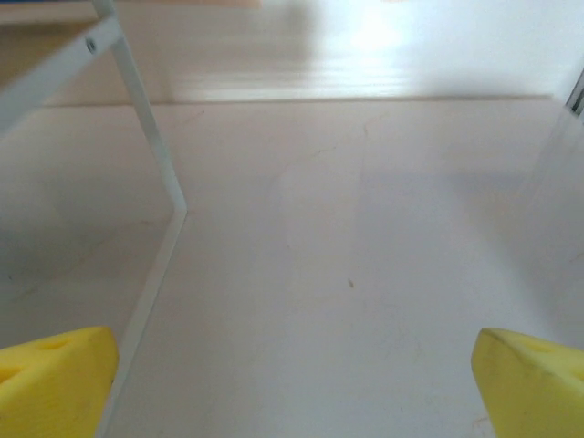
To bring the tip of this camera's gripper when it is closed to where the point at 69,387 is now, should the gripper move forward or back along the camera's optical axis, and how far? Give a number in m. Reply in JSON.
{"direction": "back", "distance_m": 0.018}

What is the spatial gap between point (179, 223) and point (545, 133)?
15.90 inches

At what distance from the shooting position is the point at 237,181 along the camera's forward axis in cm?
35.4

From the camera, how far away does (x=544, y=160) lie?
362 millimetres

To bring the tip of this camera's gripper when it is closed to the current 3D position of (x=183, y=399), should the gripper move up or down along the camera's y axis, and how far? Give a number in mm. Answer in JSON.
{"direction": "down", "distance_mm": 70}

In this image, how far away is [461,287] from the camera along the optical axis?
9.99 inches

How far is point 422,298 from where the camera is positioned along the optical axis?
24.8 cm

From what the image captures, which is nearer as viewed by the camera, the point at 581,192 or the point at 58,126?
the point at 581,192

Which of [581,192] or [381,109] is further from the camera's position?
[381,109]

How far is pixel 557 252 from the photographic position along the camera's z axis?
0.904 ft

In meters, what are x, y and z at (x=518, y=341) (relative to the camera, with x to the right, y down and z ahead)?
(0.052, 0.028, 0.081)

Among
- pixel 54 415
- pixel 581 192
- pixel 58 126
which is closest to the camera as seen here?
pixel 54 415

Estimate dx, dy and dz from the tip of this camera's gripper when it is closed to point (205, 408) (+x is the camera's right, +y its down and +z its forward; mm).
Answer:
(-49, 73, 107)

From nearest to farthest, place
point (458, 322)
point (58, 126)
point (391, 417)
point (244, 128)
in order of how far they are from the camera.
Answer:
point (391, 417) < point (458, 322) < point (244, 128) < point (58, 126)

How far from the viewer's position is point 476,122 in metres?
0.42

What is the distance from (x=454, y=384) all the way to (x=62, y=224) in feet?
1.10

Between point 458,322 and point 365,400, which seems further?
point 458,322

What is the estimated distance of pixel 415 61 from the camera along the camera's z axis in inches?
17.40

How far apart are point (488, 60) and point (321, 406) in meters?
0.44

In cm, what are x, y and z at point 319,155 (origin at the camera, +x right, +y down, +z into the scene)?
(3.2, -6.8, 38.3)

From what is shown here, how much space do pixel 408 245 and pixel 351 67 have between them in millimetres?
271

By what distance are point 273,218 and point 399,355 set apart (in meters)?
0.15

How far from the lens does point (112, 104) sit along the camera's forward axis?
497mm

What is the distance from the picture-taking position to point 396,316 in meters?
0.24

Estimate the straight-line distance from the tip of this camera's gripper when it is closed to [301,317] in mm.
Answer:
151

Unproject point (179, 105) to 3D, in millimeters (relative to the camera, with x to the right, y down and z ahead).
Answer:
(-150, -154, 483)

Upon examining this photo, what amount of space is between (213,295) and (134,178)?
179mm
